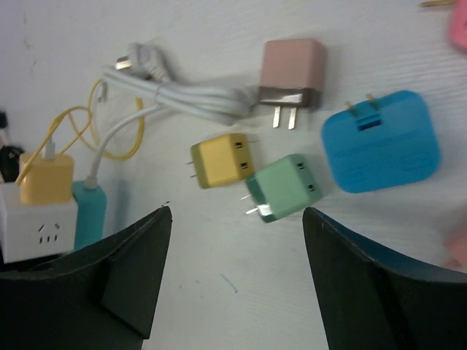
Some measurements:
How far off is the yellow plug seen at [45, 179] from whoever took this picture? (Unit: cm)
Approx. 26.2 cm.
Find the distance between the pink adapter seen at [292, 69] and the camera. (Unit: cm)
Approx. 19.6 cm.
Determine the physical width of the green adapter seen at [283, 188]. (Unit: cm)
Approx. 4.9 cm.
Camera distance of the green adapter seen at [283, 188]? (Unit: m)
Approx. 0.210 m.
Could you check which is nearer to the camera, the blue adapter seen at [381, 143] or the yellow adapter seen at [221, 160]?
The blue adapter.
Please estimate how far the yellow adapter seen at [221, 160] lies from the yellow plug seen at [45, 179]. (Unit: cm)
Approx. 16.6 cm.
